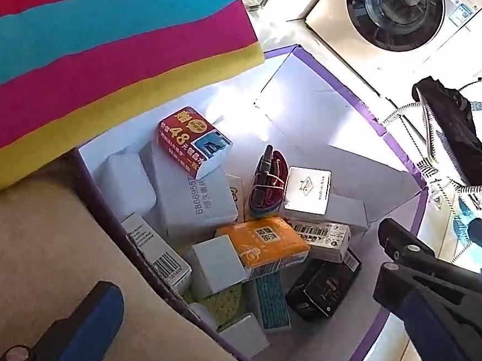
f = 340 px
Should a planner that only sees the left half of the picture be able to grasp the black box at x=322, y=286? no
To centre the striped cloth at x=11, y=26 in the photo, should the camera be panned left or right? left
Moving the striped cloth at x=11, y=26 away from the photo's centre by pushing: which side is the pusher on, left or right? right
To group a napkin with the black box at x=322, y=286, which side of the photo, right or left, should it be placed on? right
